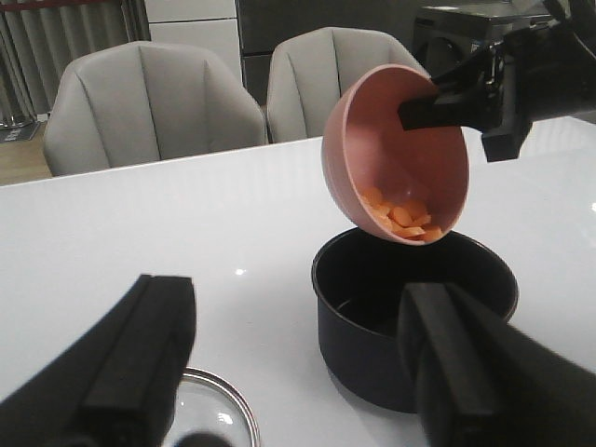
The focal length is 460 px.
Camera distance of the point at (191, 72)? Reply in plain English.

Maybe 111.0 centimeters.

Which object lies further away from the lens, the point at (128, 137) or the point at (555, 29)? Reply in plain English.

The point at (128, 137), by depth.

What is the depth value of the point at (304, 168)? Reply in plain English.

82.0 centimeters from the camera.

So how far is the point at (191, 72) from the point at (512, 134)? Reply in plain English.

Just about 96.0 centimeters.

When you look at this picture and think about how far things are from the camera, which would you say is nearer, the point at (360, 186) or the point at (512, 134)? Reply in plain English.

It's the point at (512, 134).

